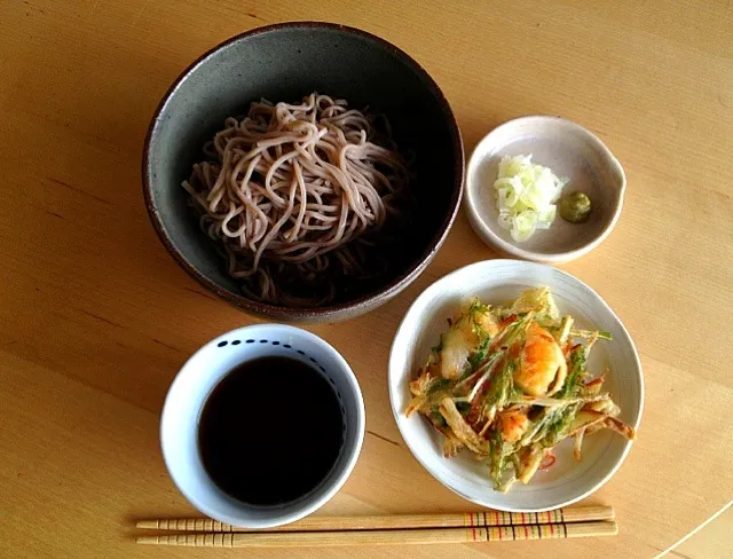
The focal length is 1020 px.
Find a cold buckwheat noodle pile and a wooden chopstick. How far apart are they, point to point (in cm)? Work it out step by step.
Cold buckwheat noodle pile: pixel (301, 198), depth ≈ 47.5 cm
Wooden chopstick: pixel (381, 536), depth ≈ 46.1 cm
Difference in the image plane ≈ 15.9 cm
Depth difference = 47.5 − 46.1 = 1.4 cm
Distance = √(difference in the image plane² + depth difference²) = √(15.9² + 1.4²) = 16.0 cm
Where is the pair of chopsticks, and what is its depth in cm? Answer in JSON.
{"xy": [391, 530], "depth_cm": 46.4}
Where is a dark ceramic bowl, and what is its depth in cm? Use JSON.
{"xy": [293, 80], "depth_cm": 49.3}
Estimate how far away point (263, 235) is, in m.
0.479
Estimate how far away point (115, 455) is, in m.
0.470
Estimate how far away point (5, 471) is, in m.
0.465
